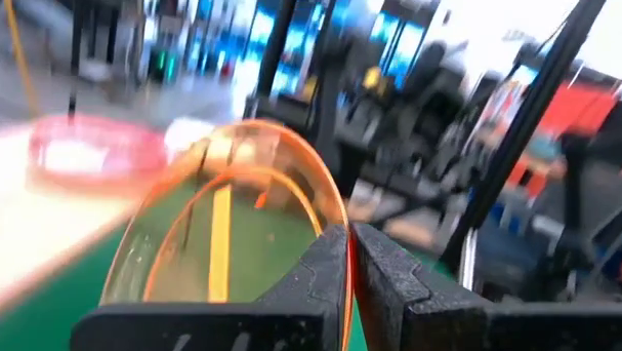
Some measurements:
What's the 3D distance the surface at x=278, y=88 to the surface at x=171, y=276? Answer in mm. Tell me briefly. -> It comes to 1039 millimeters.
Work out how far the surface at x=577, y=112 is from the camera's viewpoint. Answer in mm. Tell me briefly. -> Depth: 2982 millimeters.
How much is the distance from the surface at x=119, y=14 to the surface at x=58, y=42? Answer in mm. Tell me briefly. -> About 683 millimeters, straight-line.
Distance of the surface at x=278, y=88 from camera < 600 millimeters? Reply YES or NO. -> NO
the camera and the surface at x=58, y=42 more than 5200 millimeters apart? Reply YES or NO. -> NO
